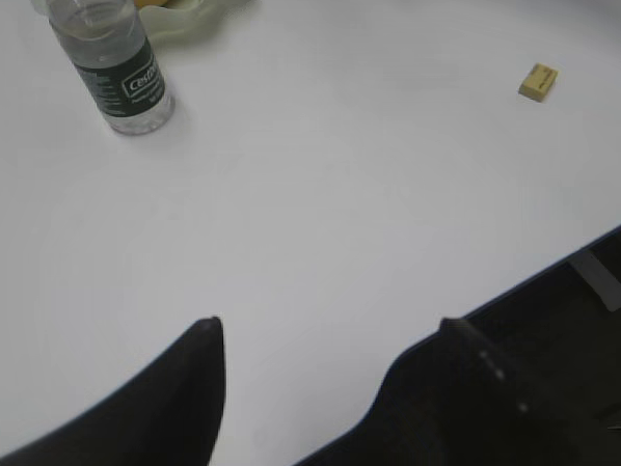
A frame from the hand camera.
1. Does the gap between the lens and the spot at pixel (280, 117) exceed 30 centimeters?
Yes
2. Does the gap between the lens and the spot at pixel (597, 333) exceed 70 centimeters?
Yes
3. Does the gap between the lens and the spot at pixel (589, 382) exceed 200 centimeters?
No
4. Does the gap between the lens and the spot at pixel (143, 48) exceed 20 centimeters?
Yes
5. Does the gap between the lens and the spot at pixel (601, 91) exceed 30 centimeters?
Yes
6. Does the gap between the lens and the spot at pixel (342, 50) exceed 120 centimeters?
No
